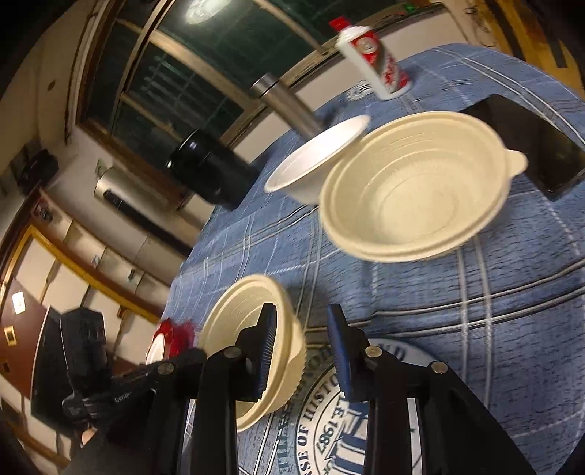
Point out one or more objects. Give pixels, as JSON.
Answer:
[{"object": "white bowl", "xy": [314, 164]}, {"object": "black phone", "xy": [530, 150]}]

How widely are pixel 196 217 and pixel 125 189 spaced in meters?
0.84

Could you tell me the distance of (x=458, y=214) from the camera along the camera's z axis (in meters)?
0.14

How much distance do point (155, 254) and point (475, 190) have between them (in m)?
2.54

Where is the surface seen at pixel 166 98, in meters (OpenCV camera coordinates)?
(-1.076, -1.238, 1.289)

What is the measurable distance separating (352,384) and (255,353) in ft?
0.13

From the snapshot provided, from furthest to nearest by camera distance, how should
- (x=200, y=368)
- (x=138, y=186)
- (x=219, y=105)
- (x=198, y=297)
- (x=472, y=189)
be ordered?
1. (x=138, y=186)
2. (x=219, y=105)
3. (x=198, y=297)
4. (x=472, y=189)
5. (x=200, y=368)

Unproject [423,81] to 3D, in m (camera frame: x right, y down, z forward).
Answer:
(0.219, -0.295, 0.262)

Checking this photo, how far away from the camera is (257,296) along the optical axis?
0.18 metres

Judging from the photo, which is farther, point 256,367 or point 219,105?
point 219,105

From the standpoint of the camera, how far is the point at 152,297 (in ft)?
6.45

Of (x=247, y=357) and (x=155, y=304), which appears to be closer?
(x=247, y=357)

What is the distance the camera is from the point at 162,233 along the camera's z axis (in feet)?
6.18

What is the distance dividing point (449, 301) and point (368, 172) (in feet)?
0.46

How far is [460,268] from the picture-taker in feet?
0.39

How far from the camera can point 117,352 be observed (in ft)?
5.05

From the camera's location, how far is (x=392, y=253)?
118mm

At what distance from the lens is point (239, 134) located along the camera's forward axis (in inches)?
53.73
